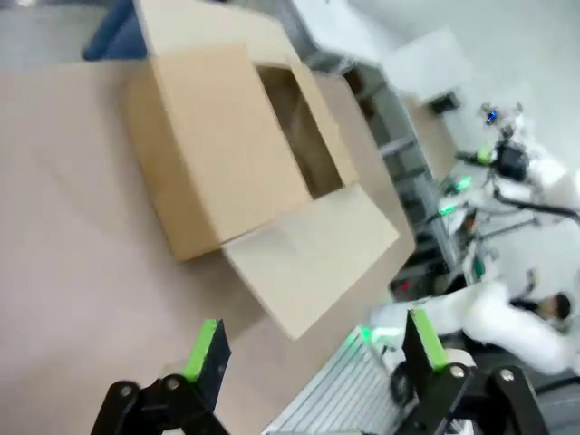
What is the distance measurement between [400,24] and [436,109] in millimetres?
882

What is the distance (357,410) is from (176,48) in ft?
2.910

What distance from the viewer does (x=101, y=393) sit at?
0.950 feet

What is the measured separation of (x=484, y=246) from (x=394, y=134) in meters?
1.488

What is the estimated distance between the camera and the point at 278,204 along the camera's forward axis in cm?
37.8

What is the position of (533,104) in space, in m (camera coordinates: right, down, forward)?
(2.208, -1.066, 2.266)

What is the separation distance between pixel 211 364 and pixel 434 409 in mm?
79

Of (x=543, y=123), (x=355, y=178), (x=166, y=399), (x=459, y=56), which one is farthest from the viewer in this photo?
(x=543, y=123)

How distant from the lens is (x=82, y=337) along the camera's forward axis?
11.66 inches

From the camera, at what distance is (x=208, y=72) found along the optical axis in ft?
1.209

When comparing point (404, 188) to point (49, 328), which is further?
point (404, 188)

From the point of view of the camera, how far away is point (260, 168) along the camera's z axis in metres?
0.377

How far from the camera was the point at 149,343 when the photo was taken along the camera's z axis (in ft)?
1.152

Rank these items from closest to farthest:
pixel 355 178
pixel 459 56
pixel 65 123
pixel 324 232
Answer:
1. pixel 65 123
2. pixel 324 232
3. pixel 355 178
4. pixel 459 56

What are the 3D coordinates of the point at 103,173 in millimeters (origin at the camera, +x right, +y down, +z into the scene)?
(-233, -61, 365)

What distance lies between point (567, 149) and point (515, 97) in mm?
703

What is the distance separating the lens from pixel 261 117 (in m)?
0.391

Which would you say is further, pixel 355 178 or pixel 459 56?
pixel 459 56

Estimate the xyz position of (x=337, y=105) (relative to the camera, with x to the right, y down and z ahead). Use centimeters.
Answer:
(13.3, -32.5, 87.2)

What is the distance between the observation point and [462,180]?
7.325ft

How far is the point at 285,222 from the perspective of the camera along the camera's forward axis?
43.0 cm

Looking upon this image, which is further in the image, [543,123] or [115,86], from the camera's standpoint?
[543,123]

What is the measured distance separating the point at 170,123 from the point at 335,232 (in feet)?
0.914
